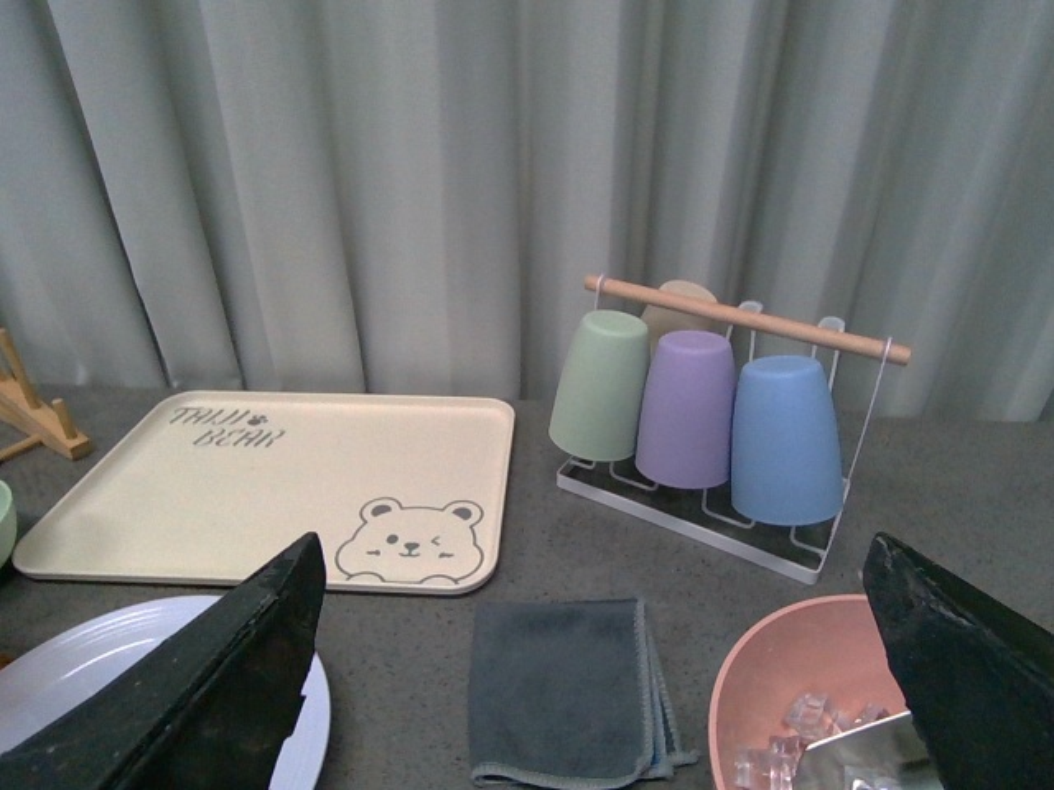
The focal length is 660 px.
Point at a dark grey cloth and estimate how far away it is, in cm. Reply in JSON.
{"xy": [568, 703], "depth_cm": 40.1}
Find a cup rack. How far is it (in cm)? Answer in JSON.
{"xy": [704, 517], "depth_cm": 54.8}
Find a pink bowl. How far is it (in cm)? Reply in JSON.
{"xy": [820, 642], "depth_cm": 36.5}
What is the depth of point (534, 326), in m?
0.724
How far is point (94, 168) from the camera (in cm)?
64.1
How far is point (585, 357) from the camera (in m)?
0.513
